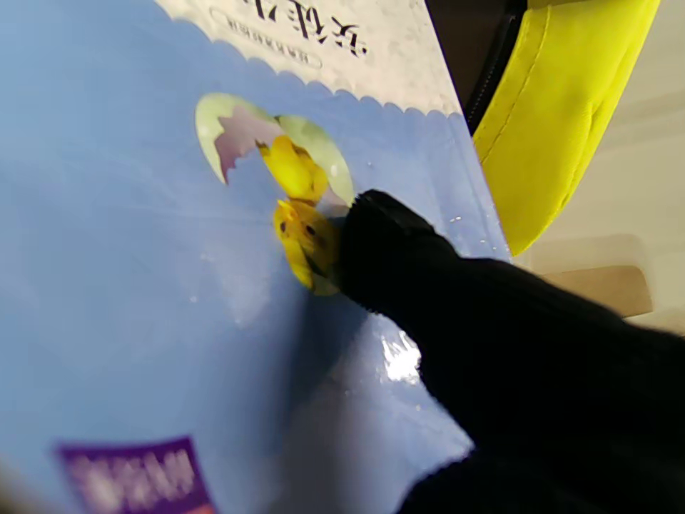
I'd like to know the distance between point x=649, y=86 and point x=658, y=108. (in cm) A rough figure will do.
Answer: Best guess: 5 cm.
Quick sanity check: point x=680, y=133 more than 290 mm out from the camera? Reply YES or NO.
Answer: YES
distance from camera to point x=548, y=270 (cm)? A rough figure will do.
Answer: 56 cm from the camera.
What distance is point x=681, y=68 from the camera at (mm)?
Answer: It's roughly 614 mm from the lens.
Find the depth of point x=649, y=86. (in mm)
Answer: 627 mm.
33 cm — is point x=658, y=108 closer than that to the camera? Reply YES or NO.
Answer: NO
